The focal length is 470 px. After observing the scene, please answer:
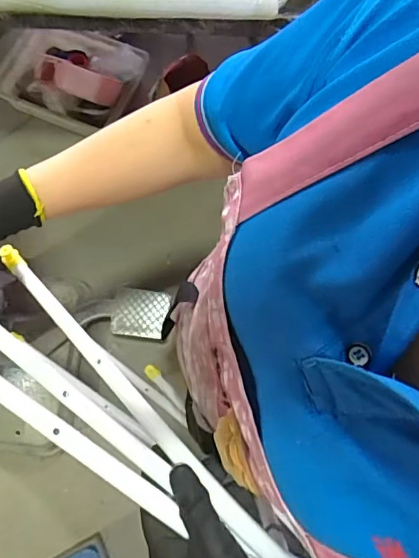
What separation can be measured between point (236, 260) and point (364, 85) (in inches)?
4.42

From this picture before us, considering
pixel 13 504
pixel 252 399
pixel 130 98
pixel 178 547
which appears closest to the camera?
pixel 252 399

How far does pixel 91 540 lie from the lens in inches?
50.21

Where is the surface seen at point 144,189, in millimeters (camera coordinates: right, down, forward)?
(-57, -80, 406)

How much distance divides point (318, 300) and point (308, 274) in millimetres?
13

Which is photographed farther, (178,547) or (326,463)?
(178,547)

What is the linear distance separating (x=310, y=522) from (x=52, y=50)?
6.287ft

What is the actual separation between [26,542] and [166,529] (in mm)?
1171

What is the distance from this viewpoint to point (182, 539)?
36.8cm

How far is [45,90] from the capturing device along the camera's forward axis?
1513mm

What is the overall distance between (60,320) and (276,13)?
0.622 meters

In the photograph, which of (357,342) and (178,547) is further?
(178,547)

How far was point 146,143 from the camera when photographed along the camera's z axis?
0.384 metres

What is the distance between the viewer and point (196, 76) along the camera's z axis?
1.387 m

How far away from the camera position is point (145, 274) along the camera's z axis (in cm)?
154.3

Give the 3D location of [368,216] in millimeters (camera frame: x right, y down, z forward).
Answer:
(73, -30, 225)

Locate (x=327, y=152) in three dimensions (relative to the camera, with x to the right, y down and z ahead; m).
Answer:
(0.059, -0.065, 0.239)

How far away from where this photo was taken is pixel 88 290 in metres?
1.457

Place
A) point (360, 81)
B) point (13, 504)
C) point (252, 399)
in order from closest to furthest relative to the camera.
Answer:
point (360, 81) < point (252, 399) < point (13, 504)

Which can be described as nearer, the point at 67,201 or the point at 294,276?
the point at 294,276

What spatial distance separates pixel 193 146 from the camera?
39.2 centimetres

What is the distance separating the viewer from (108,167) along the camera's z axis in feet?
1.261

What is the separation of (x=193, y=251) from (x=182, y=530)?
1.208 m
